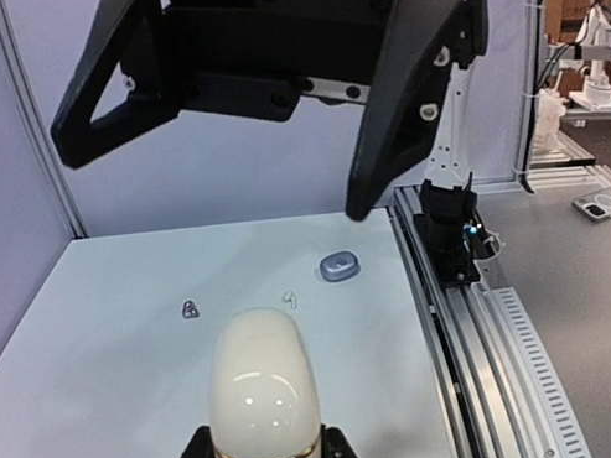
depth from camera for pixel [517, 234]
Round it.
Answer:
72 cm from the camera.
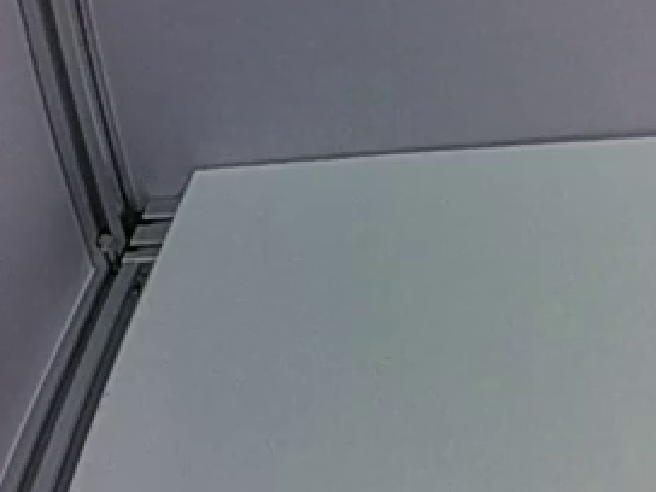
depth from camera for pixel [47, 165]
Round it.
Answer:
46 cm from the camera.
